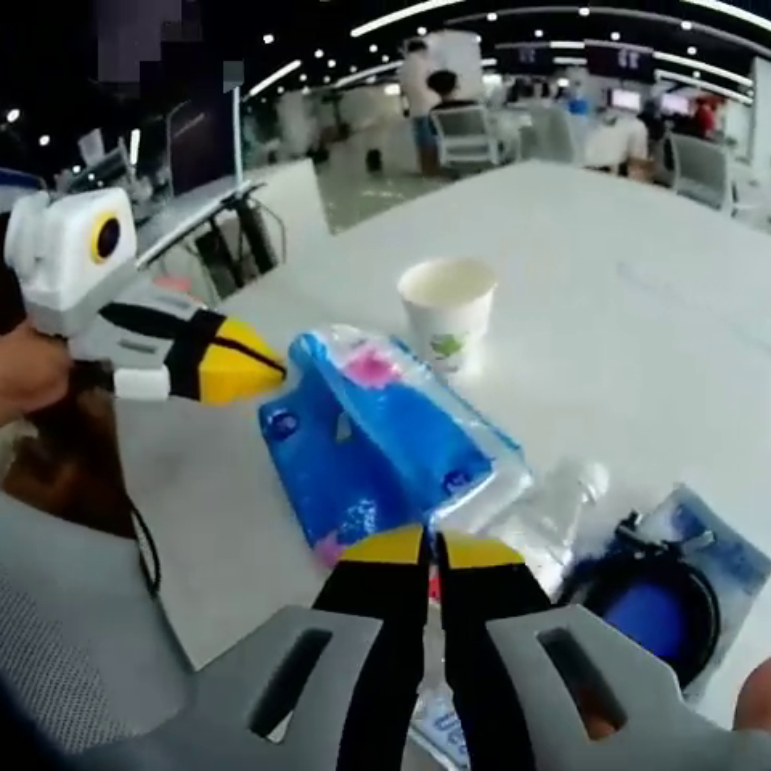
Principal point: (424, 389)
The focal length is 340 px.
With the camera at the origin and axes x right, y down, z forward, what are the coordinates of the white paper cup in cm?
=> (1.2, -4.4, 22.2)
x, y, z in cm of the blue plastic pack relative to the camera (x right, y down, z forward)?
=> (-2.1, 2.7, 14.4)
